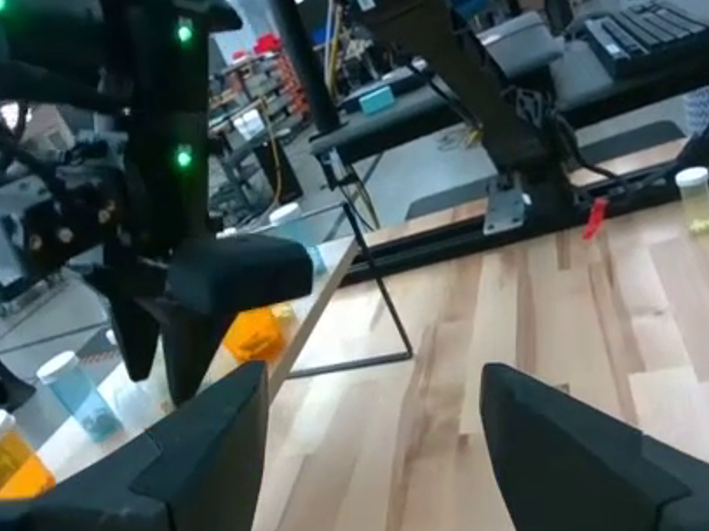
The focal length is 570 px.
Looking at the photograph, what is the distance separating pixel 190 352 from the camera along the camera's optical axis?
11.45 inches

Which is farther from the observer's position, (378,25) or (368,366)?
(368,366)

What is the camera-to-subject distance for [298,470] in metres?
0.498

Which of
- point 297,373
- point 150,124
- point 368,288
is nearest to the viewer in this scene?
point 150,124

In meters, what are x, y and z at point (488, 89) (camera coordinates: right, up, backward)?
(0.133, 0.176, -0.578)

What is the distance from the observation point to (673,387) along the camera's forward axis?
1.357 feet

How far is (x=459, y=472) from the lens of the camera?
0.424 m

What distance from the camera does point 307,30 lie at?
40.28 inches

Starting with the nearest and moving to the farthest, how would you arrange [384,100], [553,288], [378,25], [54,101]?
[54,101] < [378,25] < [553,288] < [384,100]

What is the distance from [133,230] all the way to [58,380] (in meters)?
0.155

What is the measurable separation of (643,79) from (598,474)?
3.080 ft

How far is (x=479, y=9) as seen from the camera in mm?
1097

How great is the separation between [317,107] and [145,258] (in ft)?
2.775

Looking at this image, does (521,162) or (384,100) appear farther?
(384,100)

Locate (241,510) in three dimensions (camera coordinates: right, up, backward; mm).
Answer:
(-17, -37, -83)

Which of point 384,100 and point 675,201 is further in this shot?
point 384,100

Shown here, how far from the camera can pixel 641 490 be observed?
61 mm

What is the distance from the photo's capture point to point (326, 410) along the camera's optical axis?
562 millimetres

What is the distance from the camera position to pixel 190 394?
30.4cm

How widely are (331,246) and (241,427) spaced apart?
44.5cm

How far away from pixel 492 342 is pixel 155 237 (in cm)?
36.7

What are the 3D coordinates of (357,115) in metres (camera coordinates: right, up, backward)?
(0.004, 0.285, -1.091)

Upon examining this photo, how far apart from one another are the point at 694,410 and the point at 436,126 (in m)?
0.688
